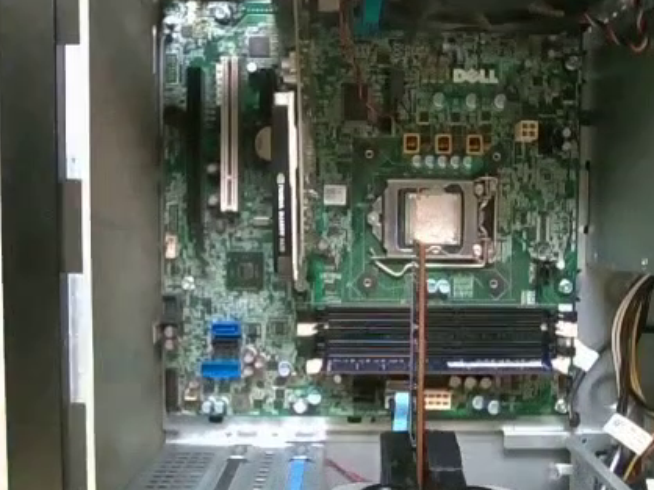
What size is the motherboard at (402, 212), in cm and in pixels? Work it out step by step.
True size ~ 24.4 cm
Edges: (163, 207), (576, 217)
Size in pixels = sqrt((576 - 163)**2 + (217 - 207)**2) = 413 px
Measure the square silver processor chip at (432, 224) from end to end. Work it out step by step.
True size ~ 3.2 cm
Edges: (432, 245), (434, 190)
Size in pixels = sqrt((434 - 432)**2 + (245 - 190)**2) = 55 px
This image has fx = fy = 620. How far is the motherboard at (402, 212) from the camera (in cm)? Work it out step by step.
Distance = focal length * true size / size in pixels = 620 * 24.4 / 413 = 36.6 cm
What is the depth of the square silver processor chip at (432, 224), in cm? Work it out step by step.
Distance = focal length * true size / size in pixels = 620 * 3.2 / 55 = 36.1 cm
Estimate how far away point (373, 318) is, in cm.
36.4
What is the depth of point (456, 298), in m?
0.37
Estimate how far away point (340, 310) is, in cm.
36.2
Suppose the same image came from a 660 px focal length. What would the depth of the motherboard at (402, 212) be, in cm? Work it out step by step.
Distance = focal length * true size / size in pixels = 660 * 24.4 / 413 = 39.0 cm
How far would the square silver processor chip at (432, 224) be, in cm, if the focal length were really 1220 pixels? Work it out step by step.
Distance = focal length * true size / size in pixels = 1220 * 3.2 / 55 = 71.0 cm
